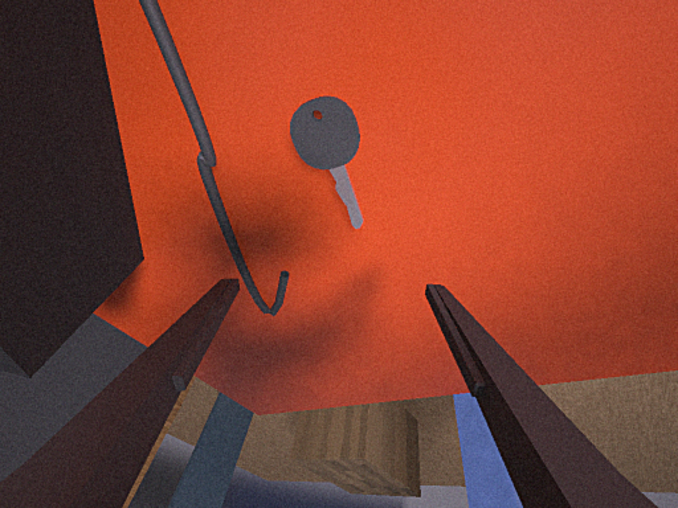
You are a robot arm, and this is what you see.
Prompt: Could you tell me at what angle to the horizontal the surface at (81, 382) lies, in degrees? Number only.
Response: 90

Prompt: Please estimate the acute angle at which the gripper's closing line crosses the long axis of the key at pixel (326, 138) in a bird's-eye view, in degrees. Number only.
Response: 69

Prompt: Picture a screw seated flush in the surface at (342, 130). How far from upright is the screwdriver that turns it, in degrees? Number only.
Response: 0

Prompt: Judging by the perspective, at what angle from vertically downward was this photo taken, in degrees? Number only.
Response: 42

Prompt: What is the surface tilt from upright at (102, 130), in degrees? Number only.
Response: 0

